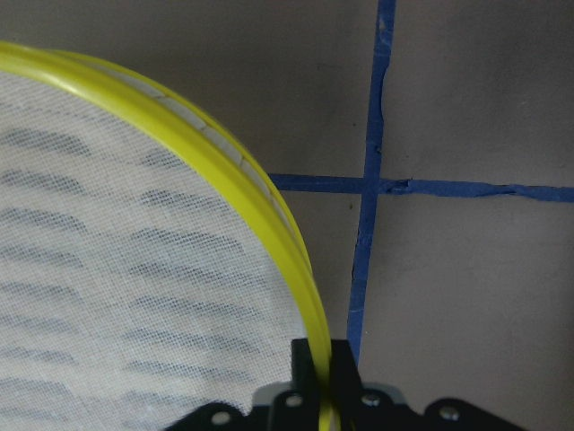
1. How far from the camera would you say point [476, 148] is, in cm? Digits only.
25.4
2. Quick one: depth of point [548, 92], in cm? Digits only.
24.9
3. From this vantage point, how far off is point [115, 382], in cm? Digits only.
17.2
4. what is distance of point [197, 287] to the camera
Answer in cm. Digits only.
16.2
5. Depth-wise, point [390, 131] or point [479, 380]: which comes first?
point [390, 131]
